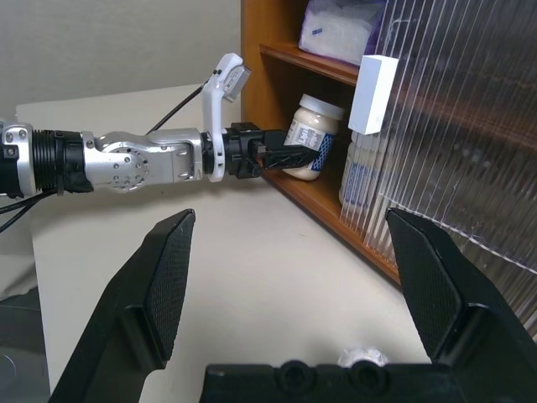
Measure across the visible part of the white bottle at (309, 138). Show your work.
Actual span: about 5.1 cm
Edge pixels: (289, 131), (331, 147)
Span in pixels = sqrt((331 - 289)^2 + (147 - 131)^2) = 45 px
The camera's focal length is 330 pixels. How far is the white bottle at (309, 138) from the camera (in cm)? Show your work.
Distance from the camera = focal length * actual span / span in pixels = 330 * 5.1 / 45 = 37.4 cm
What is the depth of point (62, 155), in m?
0.277
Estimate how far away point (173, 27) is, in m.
0.920
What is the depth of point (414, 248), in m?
0.089
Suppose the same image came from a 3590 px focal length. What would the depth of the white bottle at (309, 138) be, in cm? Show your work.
Distance from the camera = focal length * actual span / span in pixels = 3590 * 5.1 / 45 = 406.9 cm
